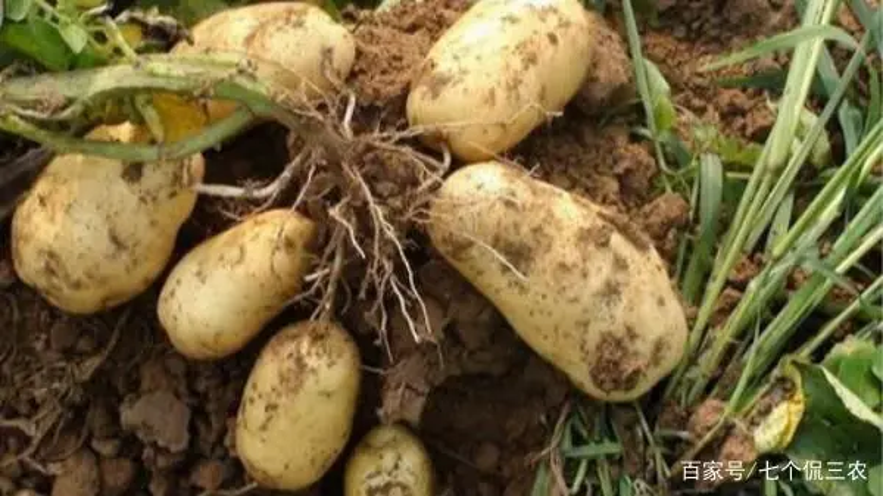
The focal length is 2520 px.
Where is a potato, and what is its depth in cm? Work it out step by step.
Pixel: (564, 277)
Edges: (446, 180), (670, 368)
Size in pixels = sqrt((670 - 446)**2 + (368 - 180)**2) = 292 px
Real size ~ 12.3 cm
Depth = focal length * real size / size in pixels = 2520 * 12.3 / 292 = 106.2 cm
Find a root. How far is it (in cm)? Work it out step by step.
Pixel: (355, 214)
Edges: (314, 108), (387, 352)
Size in pixels = sqrt((387 - 314)**2 + (352 - 108)**2) = 255 px
Real size ~ 10.8 cm
Depth = focal length * real size / size in pixels = 2520 * 10.8 / 255 = 106.7 cm
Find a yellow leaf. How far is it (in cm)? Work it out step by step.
Pixel: (782, 418)
Edges: (766, 452), (799, 374)
Size in pixels = sqrt((799 - 766)**2 + (452 - 374)**2) = 85 px
Real size ~ 3.6 cm
Depth = focal length * real size / size in pixels = 2520 * 3.6 / 85 = 106.7 cm
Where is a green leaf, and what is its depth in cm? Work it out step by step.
Pixel: (785, 44)
Edges: (701, 69), (845, 31)
Size in pixels = sqrt((845 - 701)**2 + (69 - 31)**2) = 149 px
Real size ~ 6.5 cm
Depth = focal length * real size / size in pixels = 2520 * 6.5 / 149 = 109.9 cm
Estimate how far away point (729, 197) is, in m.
1.12
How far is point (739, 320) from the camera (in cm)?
108.5
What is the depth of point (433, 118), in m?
1.07
